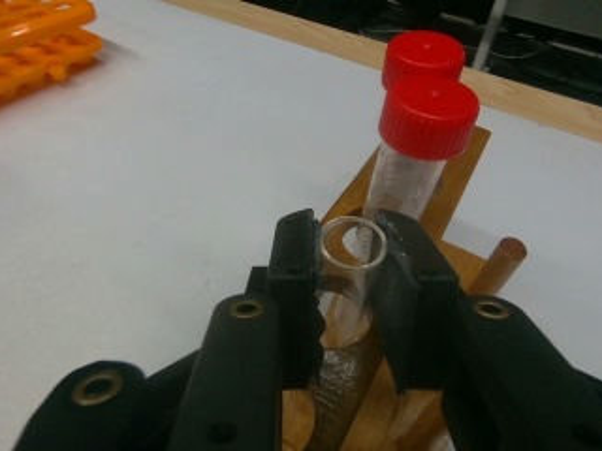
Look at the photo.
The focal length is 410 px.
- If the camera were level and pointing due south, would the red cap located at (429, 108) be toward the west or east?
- West
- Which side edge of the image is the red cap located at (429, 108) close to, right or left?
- Right
